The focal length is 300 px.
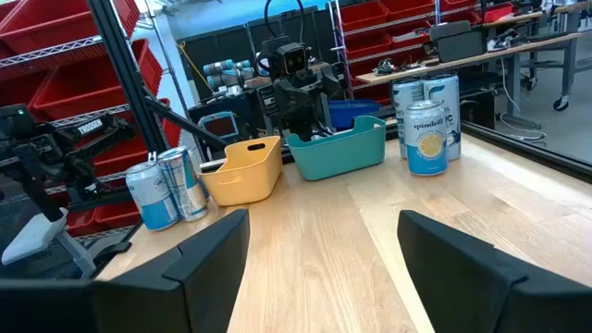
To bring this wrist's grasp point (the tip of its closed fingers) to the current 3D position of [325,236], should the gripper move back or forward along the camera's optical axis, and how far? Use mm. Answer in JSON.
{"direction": "forward", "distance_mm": 317}

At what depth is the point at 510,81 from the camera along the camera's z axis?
322.2 cm

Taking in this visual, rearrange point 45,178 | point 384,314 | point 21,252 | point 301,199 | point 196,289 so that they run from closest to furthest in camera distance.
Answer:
point 196,289, point 384,314, point 301,199, point 45,178, point 21,252

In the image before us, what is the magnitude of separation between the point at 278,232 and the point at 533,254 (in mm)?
316

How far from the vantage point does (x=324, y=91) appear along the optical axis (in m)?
0.573

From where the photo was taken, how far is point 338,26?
346.1 centimetres

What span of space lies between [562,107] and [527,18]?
1028 millimetres

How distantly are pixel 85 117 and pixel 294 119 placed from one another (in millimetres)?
1438

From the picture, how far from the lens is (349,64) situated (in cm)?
352.3

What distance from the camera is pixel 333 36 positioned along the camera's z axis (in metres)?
3.563

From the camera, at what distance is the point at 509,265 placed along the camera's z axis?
66 mm

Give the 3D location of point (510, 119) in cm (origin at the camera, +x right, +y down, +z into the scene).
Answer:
(228.6, -52.7, 318.5)

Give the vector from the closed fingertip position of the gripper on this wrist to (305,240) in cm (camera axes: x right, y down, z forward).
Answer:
(0.2, 8.4, 31.8)

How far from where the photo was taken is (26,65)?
4.812 feet

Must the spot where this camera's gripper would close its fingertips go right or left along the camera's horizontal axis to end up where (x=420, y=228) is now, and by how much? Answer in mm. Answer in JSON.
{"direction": "right", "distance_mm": 27}

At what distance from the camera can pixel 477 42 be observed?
9.286 ft

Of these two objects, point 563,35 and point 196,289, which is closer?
point 196,289

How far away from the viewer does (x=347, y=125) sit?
114.09 inches

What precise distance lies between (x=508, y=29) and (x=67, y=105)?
421.9 centimetres

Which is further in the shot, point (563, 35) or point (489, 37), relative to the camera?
point (489, 37)

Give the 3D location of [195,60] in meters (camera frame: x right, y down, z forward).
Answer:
(-1.359, -1.450, 3.996)

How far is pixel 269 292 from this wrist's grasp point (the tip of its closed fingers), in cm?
27.1

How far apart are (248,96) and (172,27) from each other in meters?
1.998

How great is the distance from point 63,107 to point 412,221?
6.397ft

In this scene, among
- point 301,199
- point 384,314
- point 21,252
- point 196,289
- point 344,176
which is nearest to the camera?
point 196,289

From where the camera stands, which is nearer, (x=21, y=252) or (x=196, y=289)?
(x=196, y=289)

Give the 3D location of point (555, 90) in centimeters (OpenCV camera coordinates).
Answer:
(314.3, -95.7, 360.8)
